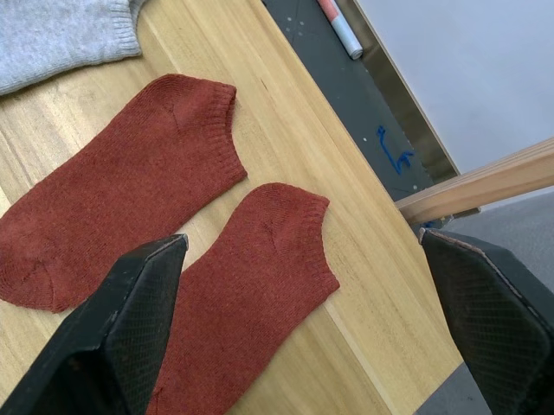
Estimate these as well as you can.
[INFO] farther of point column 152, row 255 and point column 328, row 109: point column 328, row 109
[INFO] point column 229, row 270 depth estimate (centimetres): 22.6
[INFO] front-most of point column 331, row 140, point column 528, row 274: point column 528, row 274
